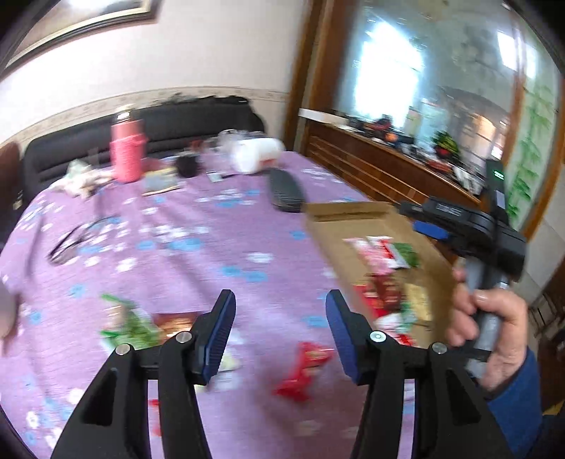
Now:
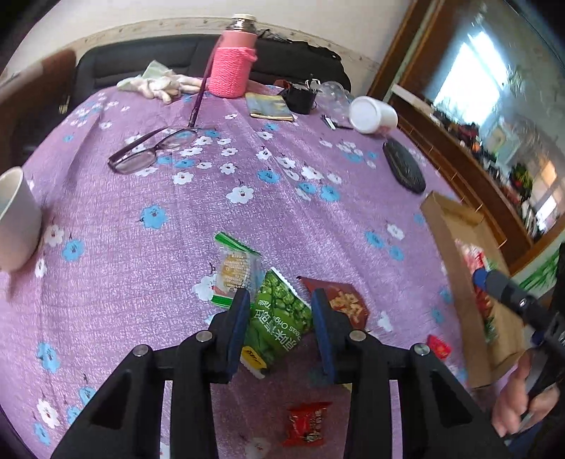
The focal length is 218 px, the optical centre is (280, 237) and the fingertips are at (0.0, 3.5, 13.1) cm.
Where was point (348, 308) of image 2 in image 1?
[175, 328]
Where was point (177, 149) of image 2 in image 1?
[91, 239]
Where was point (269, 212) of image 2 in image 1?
[143, 272]
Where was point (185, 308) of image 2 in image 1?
[96, 343]
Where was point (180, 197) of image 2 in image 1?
[91, 275]
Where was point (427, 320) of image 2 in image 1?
[298, 328]
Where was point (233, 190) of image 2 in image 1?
[122, 262]
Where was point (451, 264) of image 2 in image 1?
[336, 266]
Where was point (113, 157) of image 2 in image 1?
[52, 253]
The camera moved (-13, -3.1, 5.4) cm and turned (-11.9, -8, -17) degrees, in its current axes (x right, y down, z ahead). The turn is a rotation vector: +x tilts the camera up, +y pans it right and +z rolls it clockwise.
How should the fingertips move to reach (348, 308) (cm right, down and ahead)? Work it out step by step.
Same point in image 1: (175, 328)
Lens distortion: too large to triangulate
Depth ≈ 14.0 cm
Right of the camera ≈ 4.7 cm
Down from the camera ≈ 4.9 cm
Offset = (right, down, depth) - fingertips = (4.7, 4.9, 14.0) - (0.0, 3.5, 13.1) = (4.7, 1.4, 0.9) cm
Between the fingers? maybe
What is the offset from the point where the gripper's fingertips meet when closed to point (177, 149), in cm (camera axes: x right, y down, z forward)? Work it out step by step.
Same point in image 1: (91, 239)
Lens distortion: too large to triangulate
Depth ≈ 22.9 cm
Right of the camera ≈ -12.6 cm
Down from the camera ≈ -10.7 cm
Offset = (right, down, depth) - fingertips = (-12.6, -10.7, 22.9) - (0.0, 3.5, 13.1) = (-12.6, -14.2, 9.8) cm
Between the fingers? no
